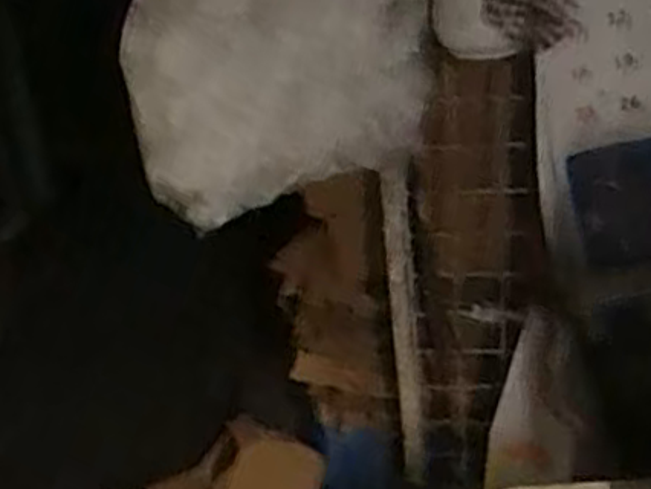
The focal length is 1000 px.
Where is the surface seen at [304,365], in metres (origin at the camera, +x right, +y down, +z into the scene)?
(-0.026, 0.161, 1.333)

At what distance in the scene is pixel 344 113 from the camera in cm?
85.8

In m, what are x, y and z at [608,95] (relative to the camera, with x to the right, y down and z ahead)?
(0.265, -0.139, 0.920)

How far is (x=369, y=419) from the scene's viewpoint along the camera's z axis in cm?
129.4

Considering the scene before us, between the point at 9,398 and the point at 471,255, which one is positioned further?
the point at 9,398

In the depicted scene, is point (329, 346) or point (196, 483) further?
point (196, 483)

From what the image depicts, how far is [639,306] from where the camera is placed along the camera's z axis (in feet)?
3.405

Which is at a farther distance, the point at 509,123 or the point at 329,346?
the point at 329,346

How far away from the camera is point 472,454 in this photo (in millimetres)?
1189

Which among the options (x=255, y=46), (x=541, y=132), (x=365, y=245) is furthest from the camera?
(x=365, y=245)

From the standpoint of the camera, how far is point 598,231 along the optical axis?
101.9 cm

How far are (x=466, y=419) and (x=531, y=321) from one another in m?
0.151

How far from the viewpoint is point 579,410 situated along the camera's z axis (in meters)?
1.103

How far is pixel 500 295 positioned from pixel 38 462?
3.732 feet

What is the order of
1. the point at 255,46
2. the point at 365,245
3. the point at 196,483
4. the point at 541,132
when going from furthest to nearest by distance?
the point at 196,483, the point at 365,245, the point at 541,132, the point at 255,46

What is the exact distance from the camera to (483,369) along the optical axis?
1.146 m

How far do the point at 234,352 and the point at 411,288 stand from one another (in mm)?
1283

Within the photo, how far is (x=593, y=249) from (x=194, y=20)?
18.90 inches

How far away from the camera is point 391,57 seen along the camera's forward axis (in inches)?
34.18

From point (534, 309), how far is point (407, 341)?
0.496 ft

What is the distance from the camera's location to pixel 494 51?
85.8 centimetres

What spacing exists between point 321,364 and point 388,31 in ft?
1.885

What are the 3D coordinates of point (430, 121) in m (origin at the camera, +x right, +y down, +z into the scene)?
(0.101, -0.119, 0.962)
